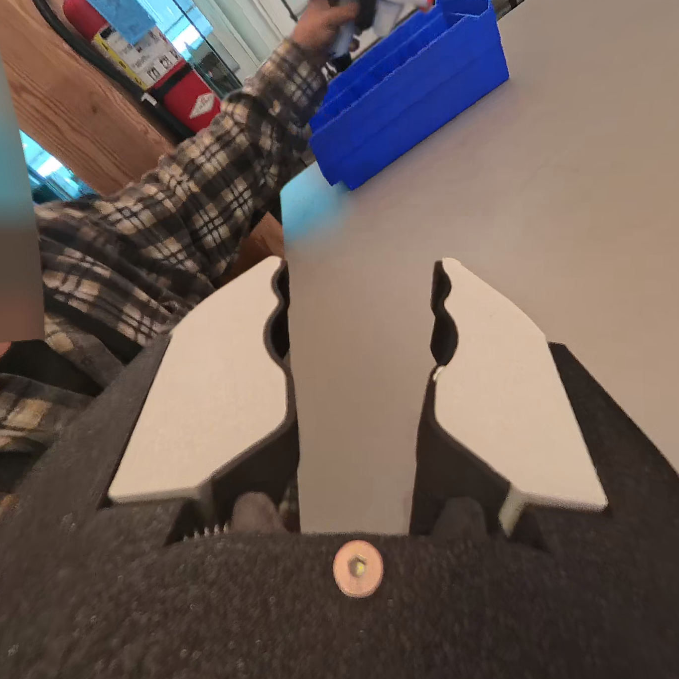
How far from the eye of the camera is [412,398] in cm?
30.9

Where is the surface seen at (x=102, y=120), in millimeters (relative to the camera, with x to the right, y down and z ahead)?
(-412, -389, 684)

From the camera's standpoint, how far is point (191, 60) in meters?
3.98

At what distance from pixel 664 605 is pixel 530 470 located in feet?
0.07

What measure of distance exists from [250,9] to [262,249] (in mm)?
4366

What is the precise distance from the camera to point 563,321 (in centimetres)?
26.3

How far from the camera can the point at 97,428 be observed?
7.5 centimetres

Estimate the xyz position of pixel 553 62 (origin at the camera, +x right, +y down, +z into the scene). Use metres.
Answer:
(0.270, -0.351, 0.449)

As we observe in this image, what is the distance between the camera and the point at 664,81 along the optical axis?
0.32 metres

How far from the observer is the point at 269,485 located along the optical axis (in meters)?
0.08

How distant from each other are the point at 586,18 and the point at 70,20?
789mm

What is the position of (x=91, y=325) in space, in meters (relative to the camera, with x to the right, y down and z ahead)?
(-0.221, -0.017, 0.375)

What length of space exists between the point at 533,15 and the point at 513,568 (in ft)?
2.61

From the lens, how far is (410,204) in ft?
1.52

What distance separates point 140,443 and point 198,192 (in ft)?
1.68

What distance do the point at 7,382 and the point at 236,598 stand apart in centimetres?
33.6

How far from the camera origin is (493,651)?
0.05 metres

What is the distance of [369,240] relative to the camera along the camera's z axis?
0.47 metres
